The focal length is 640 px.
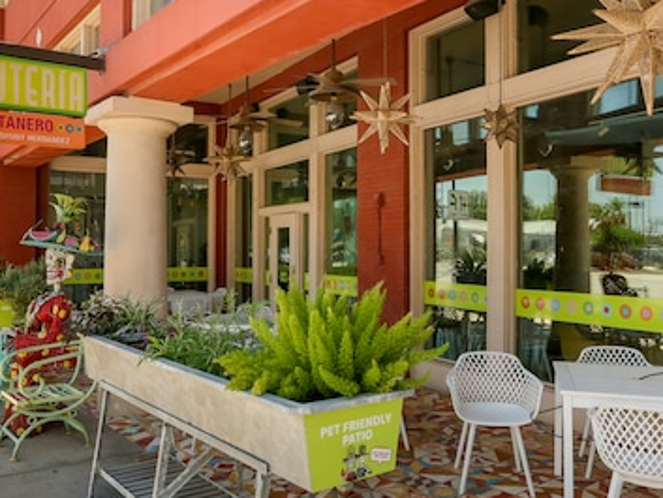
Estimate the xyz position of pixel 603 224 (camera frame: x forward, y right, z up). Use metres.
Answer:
(5.88, 2.48, 0.22)

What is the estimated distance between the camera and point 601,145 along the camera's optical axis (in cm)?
587

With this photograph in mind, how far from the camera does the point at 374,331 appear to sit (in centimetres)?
299

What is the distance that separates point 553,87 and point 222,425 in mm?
4518

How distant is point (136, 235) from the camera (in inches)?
285

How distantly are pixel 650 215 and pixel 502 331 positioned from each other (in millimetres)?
1778

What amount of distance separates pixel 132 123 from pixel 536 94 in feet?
14.3

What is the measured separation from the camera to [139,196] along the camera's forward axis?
728cm

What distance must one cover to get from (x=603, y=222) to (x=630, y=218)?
255 mm

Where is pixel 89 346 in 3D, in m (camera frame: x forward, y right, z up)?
(4.57, -1.74, -0.70)

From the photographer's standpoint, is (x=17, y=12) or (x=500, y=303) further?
(x=17, y=12)

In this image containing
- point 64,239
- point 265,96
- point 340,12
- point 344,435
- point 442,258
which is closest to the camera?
point 344,435

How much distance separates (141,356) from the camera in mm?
3760

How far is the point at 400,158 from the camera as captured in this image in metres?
7.44

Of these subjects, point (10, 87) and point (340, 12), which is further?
point (10, 87)

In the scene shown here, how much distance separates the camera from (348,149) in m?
8.87

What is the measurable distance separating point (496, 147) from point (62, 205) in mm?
4400

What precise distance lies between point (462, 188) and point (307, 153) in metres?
3.13

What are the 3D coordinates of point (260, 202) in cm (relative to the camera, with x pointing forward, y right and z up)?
(1092, -122, 80)

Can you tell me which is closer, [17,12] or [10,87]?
[10,87]

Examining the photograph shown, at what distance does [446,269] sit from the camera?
7.30m

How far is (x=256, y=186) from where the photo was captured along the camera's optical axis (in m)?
11.0

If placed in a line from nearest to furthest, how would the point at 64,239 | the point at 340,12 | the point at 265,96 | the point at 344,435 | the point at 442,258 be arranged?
the point at 344,435, the point at 340,12, the point at 64,239, the point at 442,258, the point at 265,96
